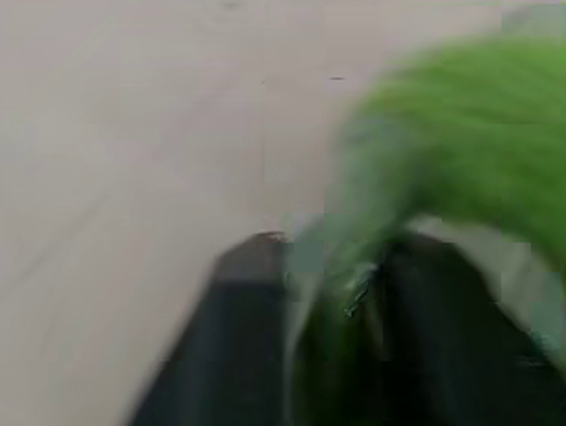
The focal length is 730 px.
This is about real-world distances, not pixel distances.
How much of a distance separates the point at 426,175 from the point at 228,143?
0.934ft

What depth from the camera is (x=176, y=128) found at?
375 mm

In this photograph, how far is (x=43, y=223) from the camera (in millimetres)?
325

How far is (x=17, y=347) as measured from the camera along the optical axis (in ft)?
0.91

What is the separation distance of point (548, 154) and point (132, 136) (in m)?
0.31

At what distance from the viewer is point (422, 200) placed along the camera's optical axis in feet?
0.29

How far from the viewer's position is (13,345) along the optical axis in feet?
0.91

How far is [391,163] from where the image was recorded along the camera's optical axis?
88 mm

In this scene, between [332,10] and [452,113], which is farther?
[332,10]

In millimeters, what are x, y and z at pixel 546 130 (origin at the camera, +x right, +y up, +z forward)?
(31, 10, 86)

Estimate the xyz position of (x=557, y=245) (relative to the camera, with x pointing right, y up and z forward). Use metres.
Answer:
(0.032, -0.004, 0.086)

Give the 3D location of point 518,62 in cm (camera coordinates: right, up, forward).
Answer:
(2.9, 1.9, 8.9)

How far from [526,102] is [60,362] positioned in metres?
0.23

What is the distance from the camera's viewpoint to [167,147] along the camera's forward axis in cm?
36.4

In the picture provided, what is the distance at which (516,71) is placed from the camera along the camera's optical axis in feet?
0.29

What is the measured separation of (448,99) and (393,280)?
2.4cm

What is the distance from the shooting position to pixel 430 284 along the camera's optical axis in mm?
78

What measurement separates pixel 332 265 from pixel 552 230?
2.6cm
